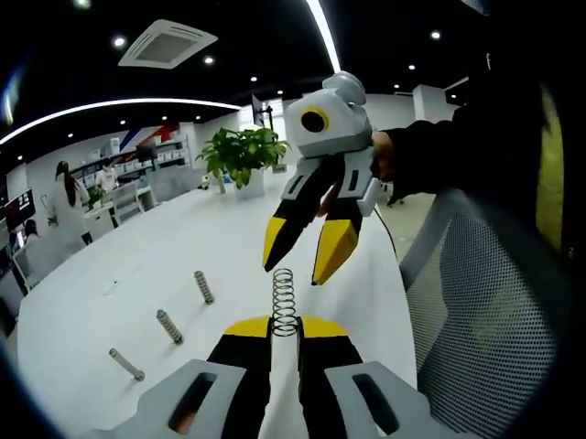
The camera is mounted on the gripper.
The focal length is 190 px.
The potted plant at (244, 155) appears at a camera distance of seventy-three centimetres.
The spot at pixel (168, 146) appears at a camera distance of four hundred seventy-eight centimetres.
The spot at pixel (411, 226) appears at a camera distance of two hundred twenty-one centimetres.
